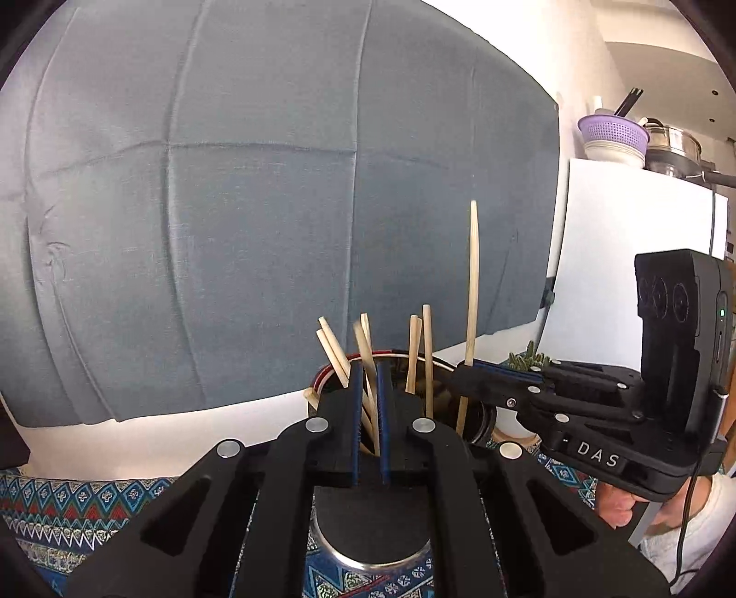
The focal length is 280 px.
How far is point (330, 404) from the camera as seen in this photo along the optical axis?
9.3cm

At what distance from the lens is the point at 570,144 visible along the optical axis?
574mm

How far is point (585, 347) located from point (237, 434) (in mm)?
854

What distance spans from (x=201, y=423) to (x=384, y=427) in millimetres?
337

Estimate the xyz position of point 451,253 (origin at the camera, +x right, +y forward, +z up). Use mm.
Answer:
(132, 428, 74)

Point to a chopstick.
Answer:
(366, 350)

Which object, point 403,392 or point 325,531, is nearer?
point 403,392

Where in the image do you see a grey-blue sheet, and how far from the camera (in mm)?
[230, 207], 249 mm

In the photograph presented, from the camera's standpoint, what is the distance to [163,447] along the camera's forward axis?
10.50 inches

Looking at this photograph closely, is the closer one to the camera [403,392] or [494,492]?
[494,492]

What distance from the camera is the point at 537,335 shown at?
2.444 feet

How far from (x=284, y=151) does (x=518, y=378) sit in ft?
0.938

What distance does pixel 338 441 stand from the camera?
75 millimetres

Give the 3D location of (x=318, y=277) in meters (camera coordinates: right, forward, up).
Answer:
(-0.057, 0.326, 0.027)

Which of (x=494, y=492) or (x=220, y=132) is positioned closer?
(x=494, y=492)

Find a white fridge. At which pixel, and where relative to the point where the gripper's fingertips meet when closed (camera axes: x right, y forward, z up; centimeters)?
(606,253), offset (63.3, 41.5, 16.0)

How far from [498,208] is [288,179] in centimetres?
37.8

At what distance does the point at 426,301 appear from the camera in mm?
435

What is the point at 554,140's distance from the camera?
52.0 cm

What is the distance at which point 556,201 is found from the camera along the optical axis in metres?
0.595
